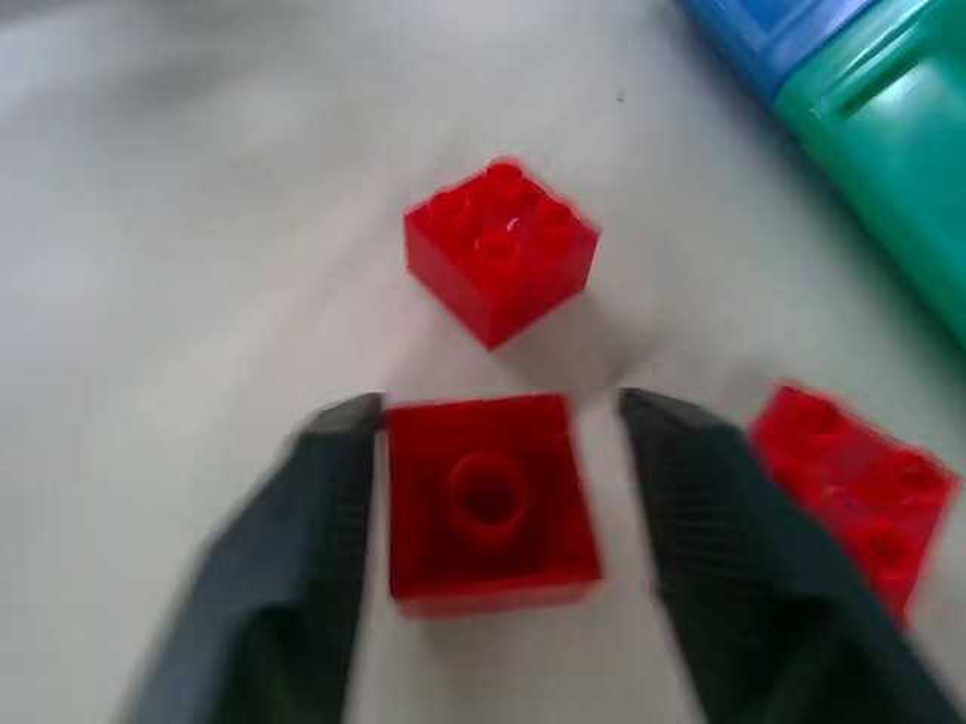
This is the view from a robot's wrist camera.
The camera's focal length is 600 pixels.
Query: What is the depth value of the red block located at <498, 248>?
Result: Roughly 128 millimetres from the viewpoint.
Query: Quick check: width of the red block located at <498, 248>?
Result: 38 millimetres, roughly.
